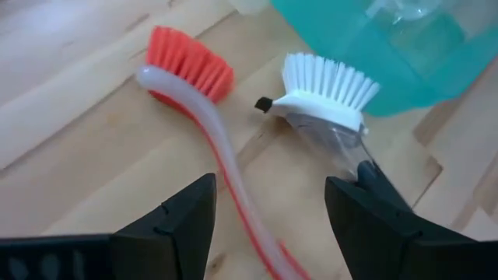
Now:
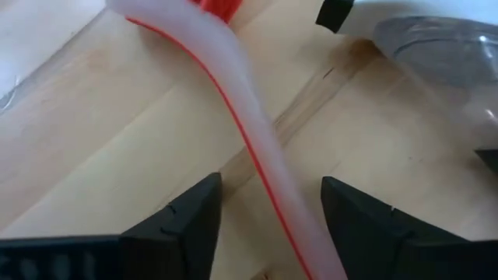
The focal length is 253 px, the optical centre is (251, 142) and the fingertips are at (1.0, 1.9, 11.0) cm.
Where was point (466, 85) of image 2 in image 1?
[331, 149]
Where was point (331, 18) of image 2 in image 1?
[263, 105]
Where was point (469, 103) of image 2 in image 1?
[334, 159]
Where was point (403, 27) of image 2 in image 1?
[298, 117]
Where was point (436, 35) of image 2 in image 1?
[313, 124]
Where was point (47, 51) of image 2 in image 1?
[78, 111]
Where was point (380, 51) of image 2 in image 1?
[290, 125]
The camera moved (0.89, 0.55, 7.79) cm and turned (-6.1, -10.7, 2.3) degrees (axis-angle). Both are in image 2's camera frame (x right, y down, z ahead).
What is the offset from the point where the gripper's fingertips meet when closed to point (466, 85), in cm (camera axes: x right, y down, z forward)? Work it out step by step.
In image 1: (331, 149)
Lens distortion: small
With the camera's turn undone = (331, 149) rotated by (6.1, 10.7, -2.3) degrees = (387, 117)
Parallax in x = 387 − 466 = -79 px
Pixels from centre = 387 − 251 = 136 px
Depth = (focal length × move right − pixels from centre × move ahead) ÷ parallax = (253 × 0.89 − 136 × 7.79) ÷ (-79) = (225.17 − 1059.44) ÷ (-79) = -834.27 ÷ (-79) = 10.6 cm
Right of the camera ≈ 9.2 cm
Down from the camera ≈ -2.4 cm
Offset = (right, down, depth) − fingertips = (9.2, -2.4, 10.6) − (1.0, 1.9, 11.0) = (8.2, -4.3, -0.4) cm
Between the fingers? no
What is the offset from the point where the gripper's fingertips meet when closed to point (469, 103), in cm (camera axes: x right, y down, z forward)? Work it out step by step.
In image 1: (334, 159)
Lens distortion: small
With the camera's turn undone = (334, 159) rotated by (6.1, 10.7, -2.3) degrees = (391, 128)
Parallax in x = 391 − 469 = -78 px
Pixels from centre = 391 − 251 = 140 px
Depth = (focal length × move right − pixels from centre × move ahead) ÷ parallax = (253 × 0.89 − 140 × 7.79) ÷ (-78) = (225.17 − 1090.6) ÷ (-78) = -865.43 ÷ (-78) = 11.1 cm
Right of the camera ≈ 9.7 cm
Down from the camera ≈ -1.8 cm
Offset = (right, down, depth) − fingertips = (9.7, -1.8, 11.1) − (1.0, 1.9, 11.0) = (8.7, -3.7, 0.1) cm
Between the fingers? no
